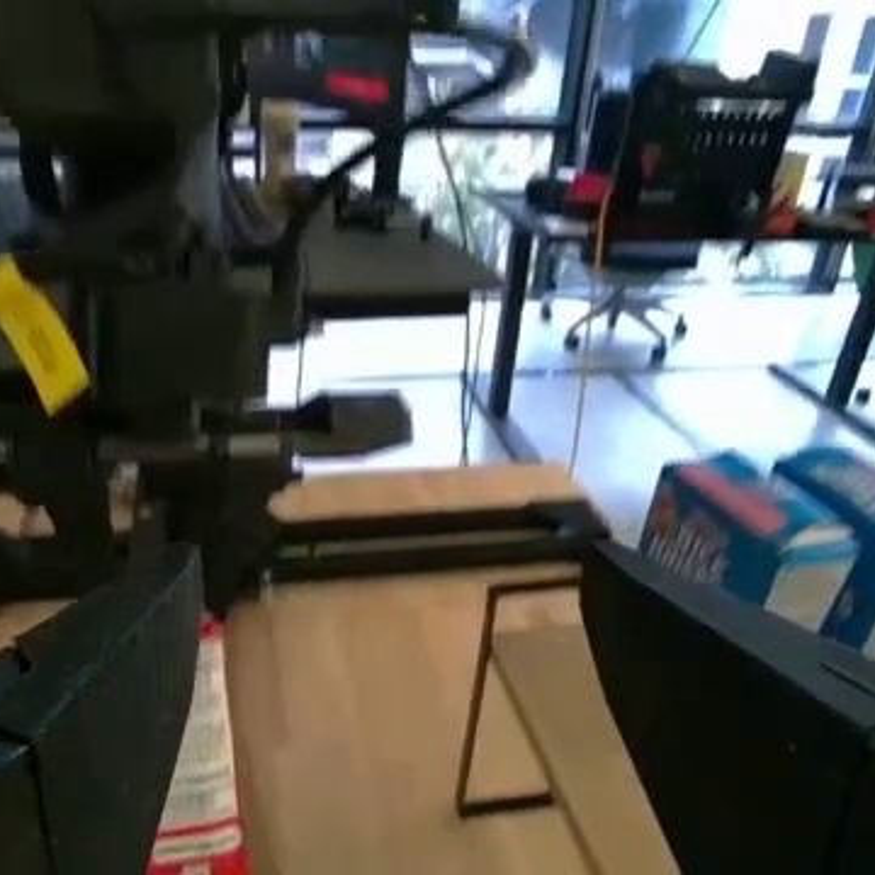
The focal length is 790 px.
- forward gap from the jaw tips along the gripper's pointing direction to the blue cereal box at (740, 533) (cm): 18.9
- L/R of the blue cereal box at (740, 533) w.r.t. gripper: right
